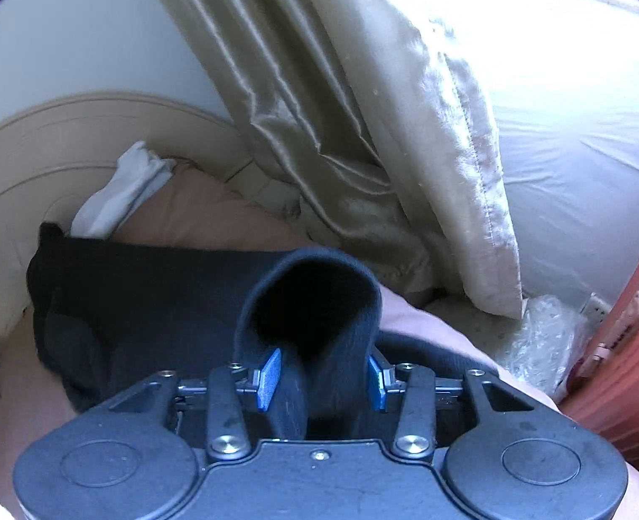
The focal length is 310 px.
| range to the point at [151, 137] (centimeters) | 71.2 |
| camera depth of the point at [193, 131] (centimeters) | 77.1 |
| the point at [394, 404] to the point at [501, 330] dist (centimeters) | 47.8 |
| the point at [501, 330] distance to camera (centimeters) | 46.6 |
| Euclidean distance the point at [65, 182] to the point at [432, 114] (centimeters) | 85.0 |
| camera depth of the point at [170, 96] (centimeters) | 69.5 |
